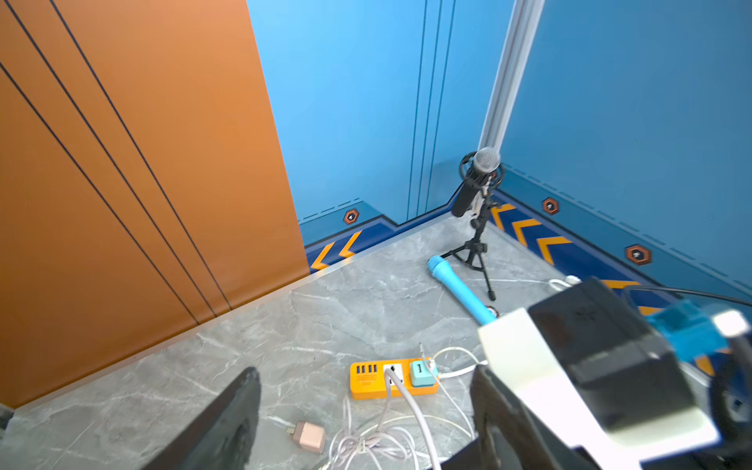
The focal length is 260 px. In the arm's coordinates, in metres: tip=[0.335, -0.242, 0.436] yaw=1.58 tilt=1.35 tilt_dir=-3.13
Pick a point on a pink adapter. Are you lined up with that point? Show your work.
Pink adapter: at (311, 436)
Where the gripper would land if it went straight down: below the image
Error right in the image ≈ -0.090 m
Error up in the image ≈ 0.083 m
Image right, in the arm's axes = (cos(yaw), sin(yaw)) = (cos(1.58), sin(1.58)) = (-0.009, 1.000)
Image up, in the arm's axes = (-sin(yaw), cos(yaw)) = (-1.000, -0.009)
Move = error right * image right + error up * image up = -0.090 * (-0.009, 1.000) + 0.083 * (-1.000, -0.009) = (-0.082, -0.091) m
Target = tip + move = (0.335, -0.242) + (-0.082, -0.091) = (0.253, -0.333) m
Distance to move = sqrt((-0.082)^2 + (-0.091)^2) = 0.122 m
Lined up (within 0.02 m)? 0.122 >= 0.02, so no
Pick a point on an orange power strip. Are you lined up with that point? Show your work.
Orange power strip: at (366, 386)
Where the gripper would land if it went straight down: below the image
Error right in the image ≈ -0.006 m
Error up in the image ≈ 0.153 m
Image right, in the arm's axes = (cos(yaw), sin(yaw)) = (cos(1.58), sin(1.58)) = (-0.009, 1.000)
Image up, in the arm's axes = (-sin(yaw), cos(yaw)) = (-1.000, -0.009)
Move = error right * image right + error up * image up = -0.006 * (-0.009, 1.000) + 0.153 * (-1.000, -0.009) = (-0.153, -0.007) m
Target = tip + move = (0.335, -0.242) + (-0.153, -0.007) = (0.182, -0.249) m
Distance to move = sqrt((-0.153)^2 + (-0.007)^2) = 0.153 m
Lined up (within 0.02 m)? 0.153 >= 0.02, so no
